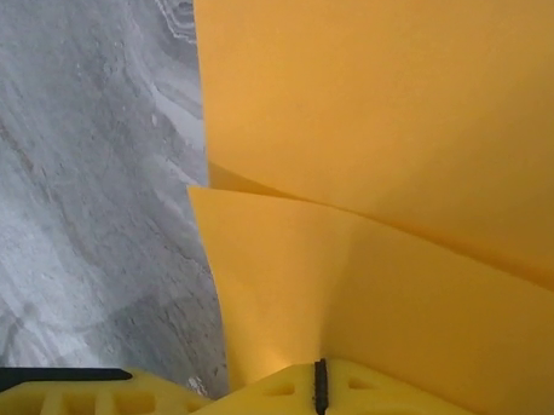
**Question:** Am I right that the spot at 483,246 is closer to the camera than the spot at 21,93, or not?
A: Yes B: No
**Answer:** A: Yes

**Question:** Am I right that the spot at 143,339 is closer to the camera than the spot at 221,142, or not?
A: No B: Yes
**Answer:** A: No

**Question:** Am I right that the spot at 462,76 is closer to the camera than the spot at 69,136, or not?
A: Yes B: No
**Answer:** A: Yes

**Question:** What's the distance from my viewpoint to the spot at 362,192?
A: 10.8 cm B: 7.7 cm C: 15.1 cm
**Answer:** B: 7.7 cm

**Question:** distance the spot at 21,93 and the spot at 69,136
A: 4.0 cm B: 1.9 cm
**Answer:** A: 4.0 cm

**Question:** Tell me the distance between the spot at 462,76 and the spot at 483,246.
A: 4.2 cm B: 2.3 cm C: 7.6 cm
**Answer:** B: 2.3 cm

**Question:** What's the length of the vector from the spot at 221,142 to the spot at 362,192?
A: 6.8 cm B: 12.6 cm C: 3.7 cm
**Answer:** C: 3.7 cm

